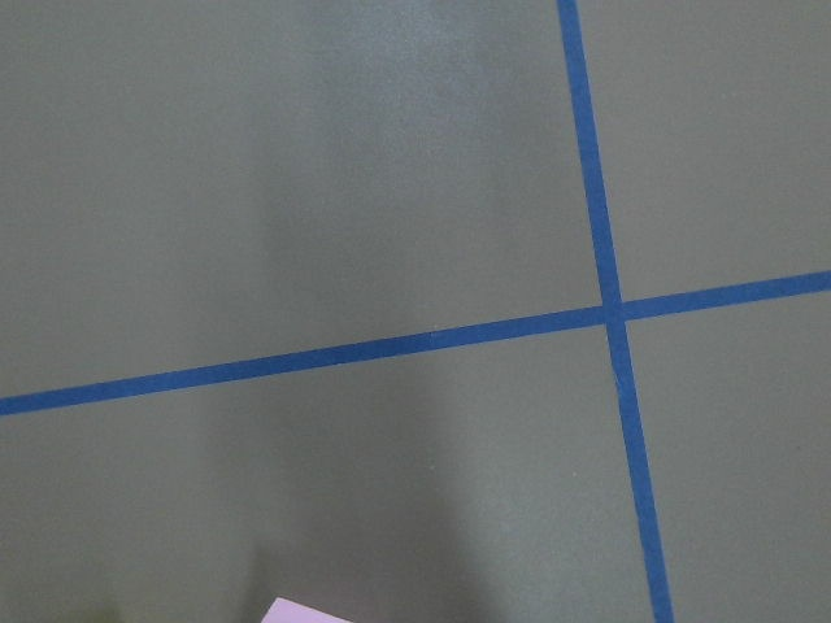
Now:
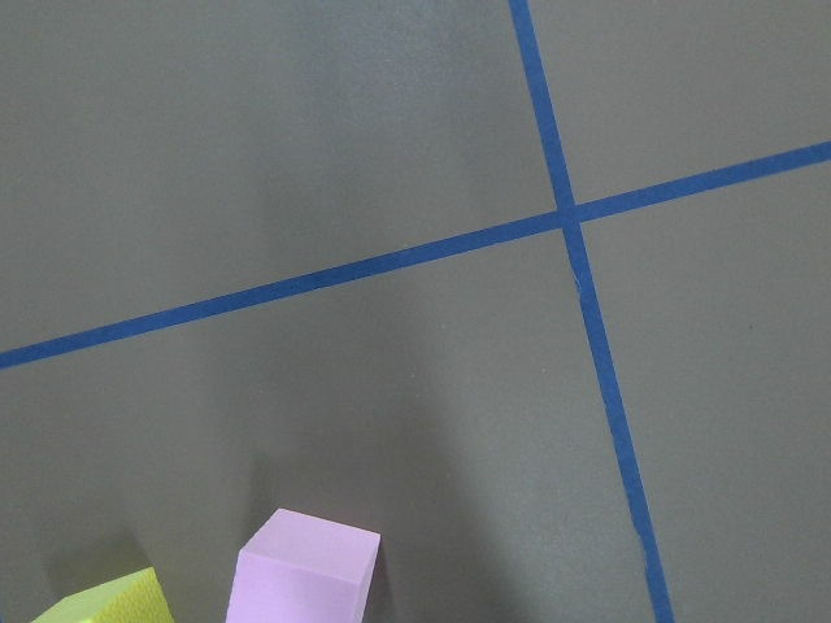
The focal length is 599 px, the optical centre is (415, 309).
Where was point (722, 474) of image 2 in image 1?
[756, 601]
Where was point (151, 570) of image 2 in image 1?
out of view
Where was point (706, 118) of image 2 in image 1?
[769, 222]
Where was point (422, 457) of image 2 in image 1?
[436, 556]
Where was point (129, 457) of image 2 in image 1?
[117, 527]
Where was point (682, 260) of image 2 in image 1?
[731, 370]
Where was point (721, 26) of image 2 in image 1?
[791, 127]
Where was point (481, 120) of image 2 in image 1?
[528, 201]
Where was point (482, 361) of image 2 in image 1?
[509, 458]
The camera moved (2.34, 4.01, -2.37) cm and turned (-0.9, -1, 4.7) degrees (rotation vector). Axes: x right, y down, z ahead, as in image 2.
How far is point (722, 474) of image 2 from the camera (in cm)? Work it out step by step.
Same point in image 1: (756, 601)
Lens distortion: small
Corrected for the turn = (756, 601) rotated by (0.9, 1, -4.7) degrees = (790, 563)
Shift in y = 563 − 474 = 89 px
Pixels from centre = 563 − 309 = 254 px
Depth = (focal length × move down − pixels from centre × move ahead) / shift = (599 × 4.01 − 254 × (-2.37)) / 89 = (2401.99 − (-601.98)) / 89 = 3003.97 / 89 = 33.8 cm
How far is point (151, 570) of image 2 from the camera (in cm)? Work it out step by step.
Same point in image 1: out of view, so can't triangulate
Depth ≈ 36.4 cm
